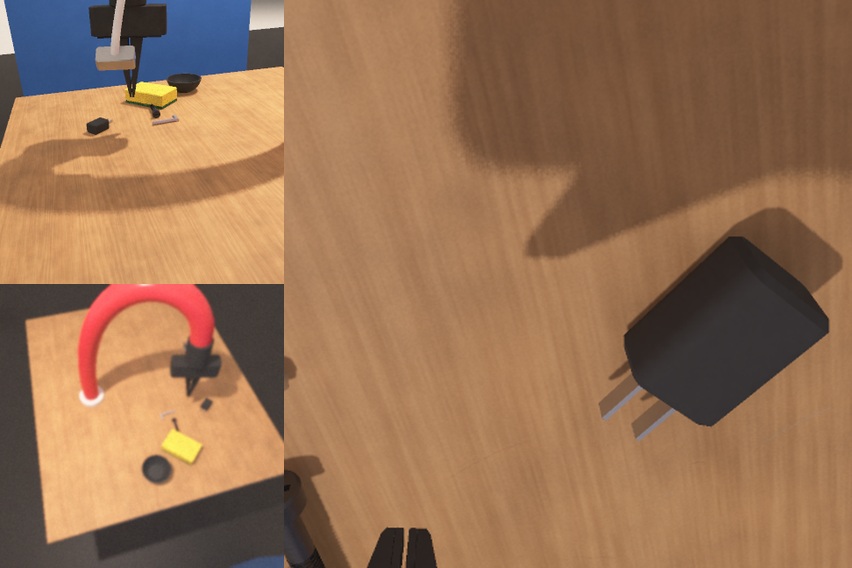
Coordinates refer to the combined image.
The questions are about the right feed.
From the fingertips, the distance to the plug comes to 9 centimetres.
